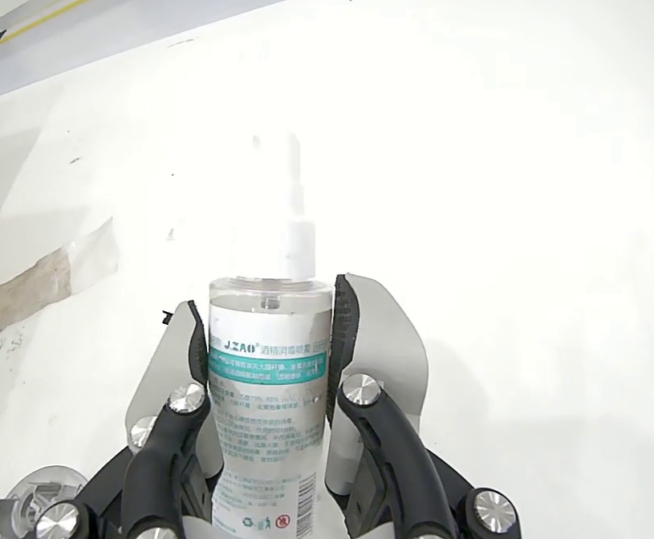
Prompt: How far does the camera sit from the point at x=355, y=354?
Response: Roughly 9.3 centimeters.

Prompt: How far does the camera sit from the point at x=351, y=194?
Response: Roughly 21.4 centimeters.

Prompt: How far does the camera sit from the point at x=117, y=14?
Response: Roughly 229.5 centimeters.

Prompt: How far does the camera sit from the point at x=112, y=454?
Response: Roughly 17.9 centimeters.

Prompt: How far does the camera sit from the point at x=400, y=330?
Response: Roughly 9.7 centimeters.

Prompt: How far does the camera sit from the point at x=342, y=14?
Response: Roughly 29.8 centimeters.

